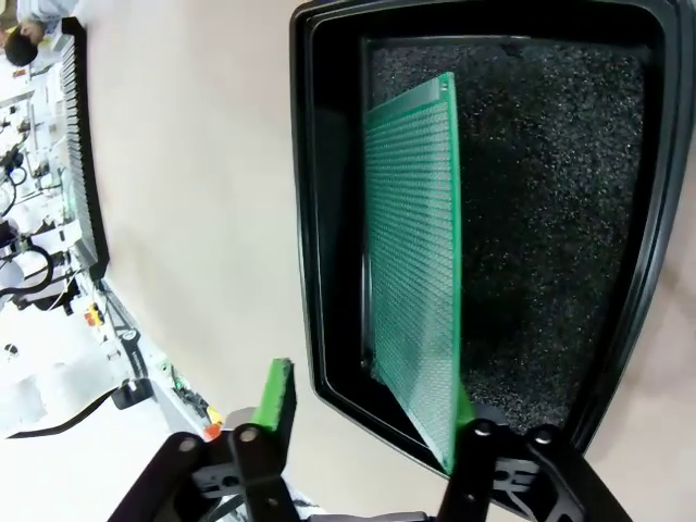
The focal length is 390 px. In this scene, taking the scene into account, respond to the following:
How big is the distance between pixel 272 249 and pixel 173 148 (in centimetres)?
15.2

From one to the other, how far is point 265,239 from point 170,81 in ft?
0.568

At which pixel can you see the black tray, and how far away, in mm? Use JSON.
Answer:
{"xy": [641, 216], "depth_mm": 92}

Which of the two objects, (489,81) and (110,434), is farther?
(110,434)

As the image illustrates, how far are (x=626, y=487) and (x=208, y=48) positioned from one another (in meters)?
0.346

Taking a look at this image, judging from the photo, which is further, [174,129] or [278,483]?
[174,129]

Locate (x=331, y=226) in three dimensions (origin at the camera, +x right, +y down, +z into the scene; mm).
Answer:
(-8, -20, 168)

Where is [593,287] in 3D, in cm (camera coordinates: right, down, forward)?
(8.0, 0.5, 11.1)

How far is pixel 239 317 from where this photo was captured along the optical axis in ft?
1.005

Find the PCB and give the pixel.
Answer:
[413, 262]

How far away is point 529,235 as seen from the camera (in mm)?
123

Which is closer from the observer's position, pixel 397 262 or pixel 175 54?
pixel 397 262

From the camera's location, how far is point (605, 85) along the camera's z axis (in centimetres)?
8.8

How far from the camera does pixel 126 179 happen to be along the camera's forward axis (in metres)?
0.429

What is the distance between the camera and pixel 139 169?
0.383m

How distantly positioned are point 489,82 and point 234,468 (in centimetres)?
14.3

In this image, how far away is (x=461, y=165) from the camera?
0.133m

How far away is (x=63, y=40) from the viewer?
0.459 m

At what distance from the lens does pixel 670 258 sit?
94 mm
